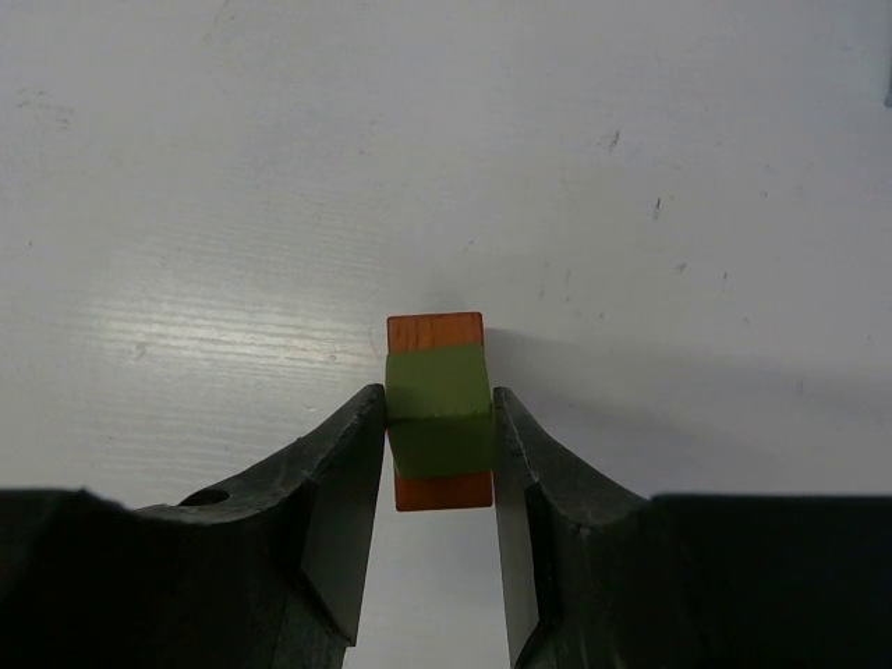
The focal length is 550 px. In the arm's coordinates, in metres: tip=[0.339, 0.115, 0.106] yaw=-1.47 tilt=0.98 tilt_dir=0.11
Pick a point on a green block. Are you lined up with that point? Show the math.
Green block: pixel (438, 388)
Going straight down, the gripper lands at: (436, 400)
Error right in the image ≈ 0.000 m
Error up in the image ≈ 0.004 m
Image right, in the arm's axes = (cos(yaw), sin(yaw)) = (cos(-1.47), sin(-1.47)) = (0.101, -0.995)
Image up, in the arm's axes = (-sin(yaw), cos(yaw)) = (0.995, 0.101)
Move = error right × image right + error up × image up = 0.000 × (0.101, -0.995) + 0.004 × (0.995, 0.101) = (0.004, 0.000) m
Target = tip + move = (0.339, 0.115) + (0.004, 0.000) = (0.343, 0.115) m
Distance to move = √(0.004² + 0.000²) = 0.004 m
Lined up (within 0.02 m)? 0.004 < 0.02, so yes
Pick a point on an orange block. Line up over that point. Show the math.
Orange block: pixel (435, 332)
Going straight down, the gripper lands at: (436, 400)
Error right in the image ≈ -0.001 m
Error up in the image ≈ 0.020 m
Image right, in the arm's axes = (cos(yaw), sin(yaw)) = (cos(-1.47), sin(-1.47)) = (0.101, -0.995)
Image up, in the arm's axes = (-sin(yaw), cos(yaw)) = (0.995, 0.101)
Move = error right × image right + error up × image up = -0.001 × (0.101, -0.995) + 0.020 × (0.995, 0.101) = (0.020, 0.003) m
Target = tip + move = (0.339, 0.115) + (0.020, 0.003) = (0.359, 0.118) m
Distance to move = √(0.020² + 0.003²) = 0.02022 m
Lined up before the move (within 0.02 m)? 0.02022 ≥ 0.02, so no
